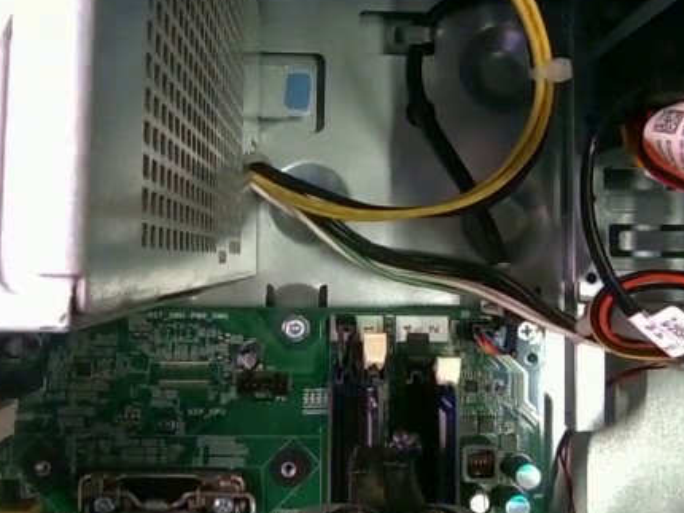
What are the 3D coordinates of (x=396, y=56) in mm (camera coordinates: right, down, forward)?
(19, -68, 211)

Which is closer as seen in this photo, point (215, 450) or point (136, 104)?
point (136, 104)

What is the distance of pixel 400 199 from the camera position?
0.210m

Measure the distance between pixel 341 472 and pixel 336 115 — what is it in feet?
0.377

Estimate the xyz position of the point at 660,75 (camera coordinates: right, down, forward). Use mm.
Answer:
(72, -41, 140)

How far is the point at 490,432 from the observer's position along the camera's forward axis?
0.199 metres

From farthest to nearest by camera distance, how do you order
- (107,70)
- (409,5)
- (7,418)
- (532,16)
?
(409,5)
(7,418)
(532,16)
(107,70)

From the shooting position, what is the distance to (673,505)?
0.714 ft

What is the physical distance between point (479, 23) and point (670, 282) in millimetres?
107

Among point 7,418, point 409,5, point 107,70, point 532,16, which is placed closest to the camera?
point 107,70

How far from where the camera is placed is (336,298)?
0.683ft

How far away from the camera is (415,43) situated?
207 mm

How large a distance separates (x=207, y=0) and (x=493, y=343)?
125mm

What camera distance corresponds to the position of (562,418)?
0.210 m

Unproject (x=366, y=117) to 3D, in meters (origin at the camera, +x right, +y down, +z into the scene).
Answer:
(0.008, -0.047, 0.210)

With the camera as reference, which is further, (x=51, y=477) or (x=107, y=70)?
(x=51, y=477)

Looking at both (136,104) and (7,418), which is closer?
(136,104)

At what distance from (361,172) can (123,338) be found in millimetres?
93

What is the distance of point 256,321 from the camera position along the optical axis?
198 millimetres

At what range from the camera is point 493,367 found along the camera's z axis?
7.89 inches

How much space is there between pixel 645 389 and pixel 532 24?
0.142m

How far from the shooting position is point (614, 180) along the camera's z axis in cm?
20.7

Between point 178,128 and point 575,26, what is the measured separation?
0.162 meters
